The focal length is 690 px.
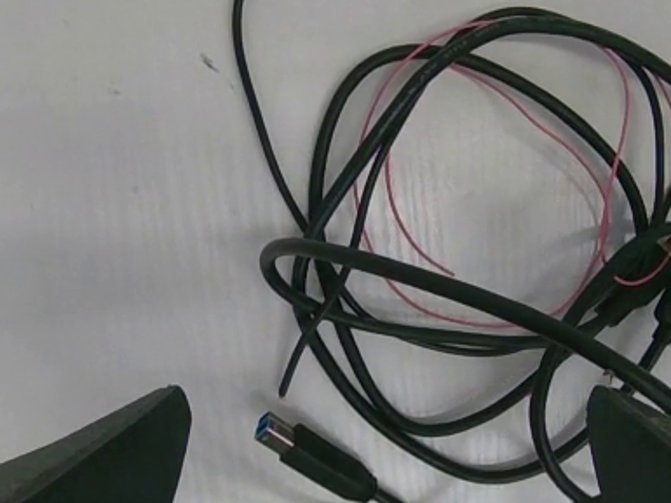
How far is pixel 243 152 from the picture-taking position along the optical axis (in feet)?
0.839

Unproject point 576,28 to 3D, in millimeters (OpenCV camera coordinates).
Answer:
(89, -83, 259)

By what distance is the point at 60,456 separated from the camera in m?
0.104

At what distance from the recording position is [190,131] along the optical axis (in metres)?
0.254

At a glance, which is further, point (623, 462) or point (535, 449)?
point (535, 449)

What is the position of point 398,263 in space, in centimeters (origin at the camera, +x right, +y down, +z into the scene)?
(2.2, 0.5, 25.9)

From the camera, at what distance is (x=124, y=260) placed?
25.4cm

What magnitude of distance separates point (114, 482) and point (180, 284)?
14.8cm

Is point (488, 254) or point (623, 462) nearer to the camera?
point (623, 462)

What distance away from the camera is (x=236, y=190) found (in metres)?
0.256

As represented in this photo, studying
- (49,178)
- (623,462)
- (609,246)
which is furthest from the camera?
(609,246)

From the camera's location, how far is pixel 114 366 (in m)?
0.255

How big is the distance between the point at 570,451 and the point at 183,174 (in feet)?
0.614

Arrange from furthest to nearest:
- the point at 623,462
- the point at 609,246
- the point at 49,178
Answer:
the point at 609,246 > the point at 49,178 > the point at 623,462

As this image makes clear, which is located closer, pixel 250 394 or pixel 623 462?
pixel 623 462

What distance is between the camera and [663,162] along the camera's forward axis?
26.8 centimetres

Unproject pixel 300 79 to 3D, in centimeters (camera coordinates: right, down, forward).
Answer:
(-1.4, -6.2, 25.6)

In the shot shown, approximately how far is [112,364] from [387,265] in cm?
10.8

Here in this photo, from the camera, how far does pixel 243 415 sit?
10.25 inches

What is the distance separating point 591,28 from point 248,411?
0.640 feet

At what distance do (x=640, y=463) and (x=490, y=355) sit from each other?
155mm

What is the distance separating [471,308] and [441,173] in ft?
0.176

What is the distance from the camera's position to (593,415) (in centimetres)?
14.4
